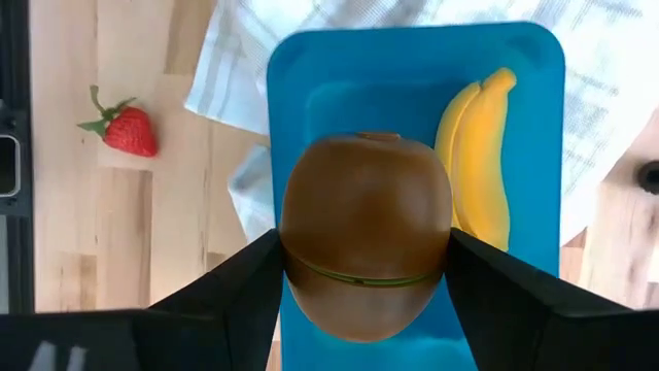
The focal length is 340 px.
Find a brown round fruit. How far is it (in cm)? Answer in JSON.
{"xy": [367, 232], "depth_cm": 8.4}
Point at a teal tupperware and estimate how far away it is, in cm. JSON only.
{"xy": [413, 62], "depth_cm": 17.6}
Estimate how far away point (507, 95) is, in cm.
16.6
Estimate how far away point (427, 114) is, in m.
0.209
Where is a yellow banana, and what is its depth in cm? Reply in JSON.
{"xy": [476, 155], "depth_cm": 17.4}
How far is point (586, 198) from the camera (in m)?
0.202
